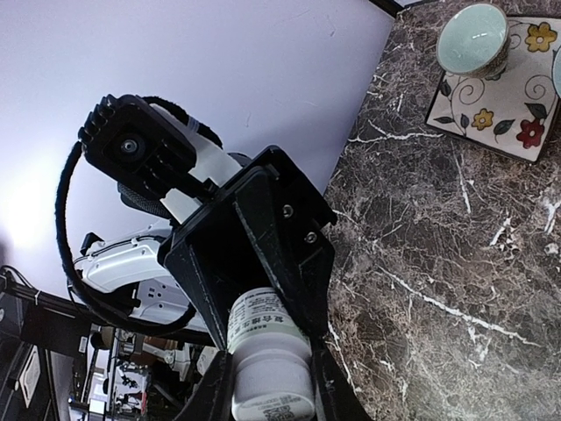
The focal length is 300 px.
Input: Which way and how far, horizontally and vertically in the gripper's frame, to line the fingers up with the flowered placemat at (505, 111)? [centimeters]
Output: In the tool frame, pointing the fingers straight at the flowered placemat at (505, 111) calls for a shift of 29.1 centimeters right and 7.7 centimeters up.
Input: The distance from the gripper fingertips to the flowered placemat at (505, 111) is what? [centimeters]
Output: Right now, the flowered placemat is 39.1 centimeters from the gripper tips.
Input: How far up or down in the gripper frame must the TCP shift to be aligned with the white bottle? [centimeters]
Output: To line the gripper up with the white bottle in its own frame, it must move 1.1 centimeters up.
